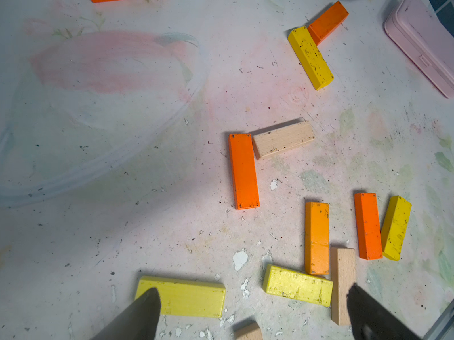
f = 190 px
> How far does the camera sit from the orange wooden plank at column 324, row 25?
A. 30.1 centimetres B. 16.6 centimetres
A
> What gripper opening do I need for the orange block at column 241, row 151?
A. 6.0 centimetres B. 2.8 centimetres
B
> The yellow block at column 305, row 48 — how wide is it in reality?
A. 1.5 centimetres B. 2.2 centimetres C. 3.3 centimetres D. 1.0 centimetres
C
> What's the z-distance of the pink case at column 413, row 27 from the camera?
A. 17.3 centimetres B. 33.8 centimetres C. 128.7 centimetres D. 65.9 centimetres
B
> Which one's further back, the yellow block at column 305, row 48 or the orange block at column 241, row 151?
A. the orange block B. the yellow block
B
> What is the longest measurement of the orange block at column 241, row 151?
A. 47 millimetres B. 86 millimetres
B
